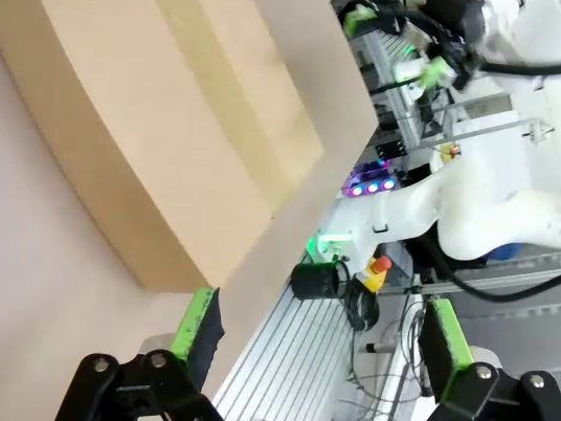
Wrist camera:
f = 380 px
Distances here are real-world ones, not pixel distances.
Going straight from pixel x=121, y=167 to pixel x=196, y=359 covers 17.9 centimetres.
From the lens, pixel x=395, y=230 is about 78.0 centimetres away.
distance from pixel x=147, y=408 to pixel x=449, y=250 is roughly 68.7 centimetres
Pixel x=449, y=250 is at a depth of 68.1 centimetres.
